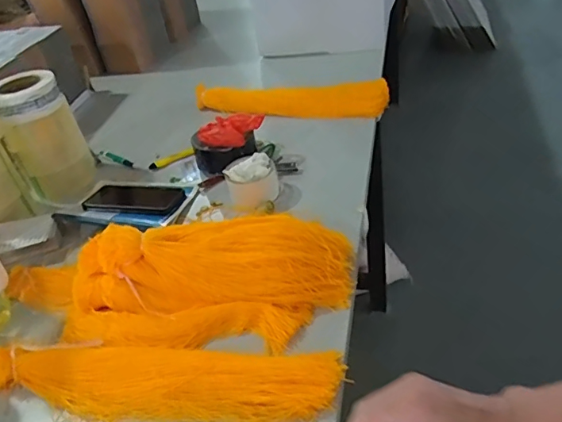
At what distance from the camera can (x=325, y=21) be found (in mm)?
1332

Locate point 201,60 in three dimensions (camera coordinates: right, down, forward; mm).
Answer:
(-237, -448, 1486)

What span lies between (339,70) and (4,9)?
1183 mm

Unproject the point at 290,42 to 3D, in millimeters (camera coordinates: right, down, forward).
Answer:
(27, -498, 1475)

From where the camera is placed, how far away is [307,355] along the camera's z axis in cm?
56.2

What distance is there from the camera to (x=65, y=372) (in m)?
0.586

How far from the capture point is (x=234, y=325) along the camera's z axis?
615 mm

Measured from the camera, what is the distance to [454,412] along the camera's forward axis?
0.360 meters

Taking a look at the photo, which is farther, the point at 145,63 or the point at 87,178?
the point at 145,63

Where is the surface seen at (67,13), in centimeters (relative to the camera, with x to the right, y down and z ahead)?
(-54.2, -50.4, 127.0)

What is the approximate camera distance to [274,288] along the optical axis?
0.618m

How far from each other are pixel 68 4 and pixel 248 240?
0.960 m

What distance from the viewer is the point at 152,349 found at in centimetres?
59.5

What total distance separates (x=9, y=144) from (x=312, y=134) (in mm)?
530

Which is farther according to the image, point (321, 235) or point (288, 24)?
point (288, 24)

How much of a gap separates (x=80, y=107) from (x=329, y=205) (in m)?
0.798

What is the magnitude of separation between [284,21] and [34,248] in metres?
0.968

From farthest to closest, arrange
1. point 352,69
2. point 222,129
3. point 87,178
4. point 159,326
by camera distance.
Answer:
point 352,69 → point 87,178 → point 222,129 → point 159,326

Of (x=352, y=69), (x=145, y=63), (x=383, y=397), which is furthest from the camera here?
(x=145, y=63)

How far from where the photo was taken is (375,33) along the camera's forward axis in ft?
4.095

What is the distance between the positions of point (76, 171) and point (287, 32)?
2.601 ft

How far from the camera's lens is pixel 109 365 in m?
0.587

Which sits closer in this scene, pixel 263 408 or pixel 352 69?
pixel 263 408
